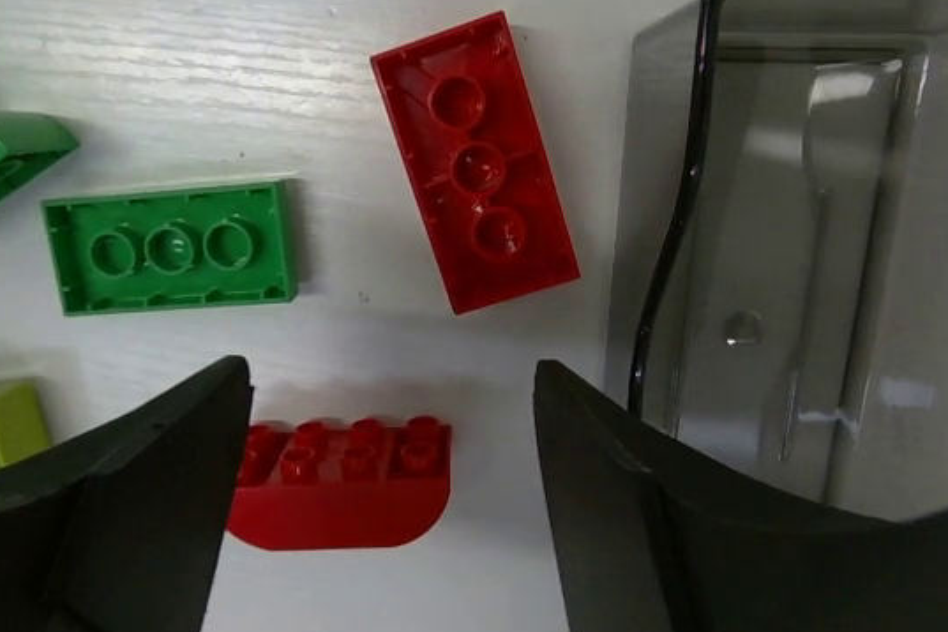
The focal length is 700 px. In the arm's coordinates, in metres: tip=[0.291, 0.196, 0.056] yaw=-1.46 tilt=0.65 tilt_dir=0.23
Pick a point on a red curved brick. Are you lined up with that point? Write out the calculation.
Red curved brick: pixel (339, 482)
Where the gripper would land, going straight down: (411, 317)
Gap right in the picture ≈ -0.015 m
Gap up in the picture ≈ -0.036 m
Picture right, in the arm's axes = (cos(yaw), sin(yaw)) = (cos(-1.46), sin(-1.46)) = (0.111, -0.994)
Picture up, in the arm's axes = (-sin(yaw), cos(yaw)) = (0.994, 0.111)
Move = gap right * picture right + gap up * picture up = -0.015 * (0.111, -0.994) + (-0.036) * (0.994, 0.111) = (-0.037, 0.011) m
New position = tip + move = (0.291, 0.196) + (-0.037, 0.011) = (0.254, 0.207) m
Distance to move = sqrt((-0.037)^2 + 0.011^2) = 0.039 m
Lined up (within 0.02 m)? 0.039 >= 0.02, so no
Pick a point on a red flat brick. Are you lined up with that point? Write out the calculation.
Red flat brick: pixel (475, 163)
Where the gripper would land, going straight down: (411, 317)
Gap right in the picture ≈ 0.017 m
Gap up in the picture ≈ 0.043 m
Picture right, in the arm's axes = (cos(yaw), sin(yaw)) = (cos(-1.46), sin(-1.46)) = (0.111, -0.994)
Picture up, in the arm's axes = (-sin(yaw), cos(yaw)) = (0.994, 0.111)
Move = gap right * picture right + gap up * picture up = 0.017 * (0.111, -0.994) + 0.043 * (0.994, 0.111) = (0.045, -0.012) m
New position = tip + move = (0.291, 0.196) + (0.045, -0.012) = (0.336, 0.184) m
Distance to move = sqrt(0.045^2 + (-0.012)^2) = 0.047 m
Lined up (within 0.02 m)? 0.047 >= 0.02, so no
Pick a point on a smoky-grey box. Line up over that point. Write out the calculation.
Smoky-grey box: pixel (666, 221)
Where the gripper would land, going straight down: (411, 317)
Gap right in the picture ≈ 0.067 m
Gap up in the picture ≈ 0.028 m
Picture right, in the arm's axes = (cos(yaw), sin(yaw)) = (cos(-1.46), sin(-1.46)) = (0.111, -0.994)
Picture up, in the arm's axes = (-sin(yaw), cos(yaw)) = (0.994, 0.111)
Move = gap right * picture right + gap up * picture up = 0.067 * (0.111, -0.994) + 0.028 * (0.994, 0.111) = (0.035, -0.063) m
New position = tip + move = (0.291, 0.196) + (0.035, -0.063) = (0.326, 0.133) m
Distance to move = sqrt(0.035^2 + (-0.063)^2) = 0.072 m
Already lined up (within 0.02 m)? 0.072 >= 0.02, so no
